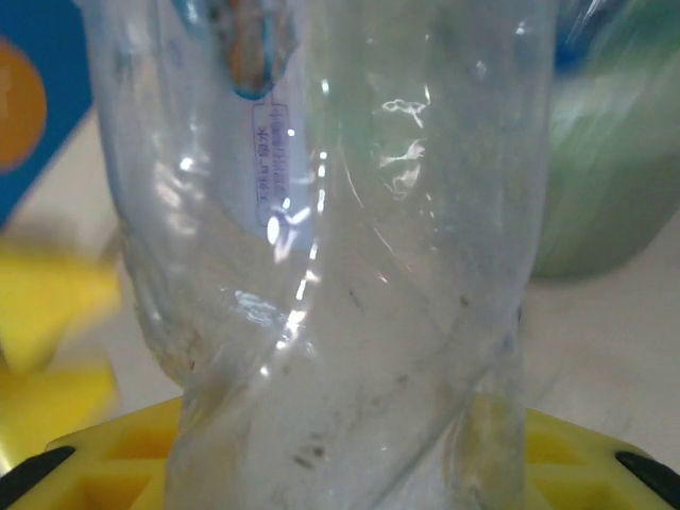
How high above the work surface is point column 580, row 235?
Approximately 12.0 centimetres
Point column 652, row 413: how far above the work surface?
Approximately 0.0 centimetres
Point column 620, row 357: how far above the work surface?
Approximately 0.0 centimetres
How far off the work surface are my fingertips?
Approximately 32.5 centimetres
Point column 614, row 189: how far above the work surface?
Approximately 17.8 centimetres
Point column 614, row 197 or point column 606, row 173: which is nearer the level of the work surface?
Point column 614, row 197
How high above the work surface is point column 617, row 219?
Approximately 13.6 centimetres
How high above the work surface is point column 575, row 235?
Approximately 12.0 centimetres
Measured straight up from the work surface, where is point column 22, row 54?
Approximately 22.5 centimetres
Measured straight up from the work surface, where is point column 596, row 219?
Approximately 14.3 centimetres
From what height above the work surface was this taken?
Approximately 41.8 centimetres
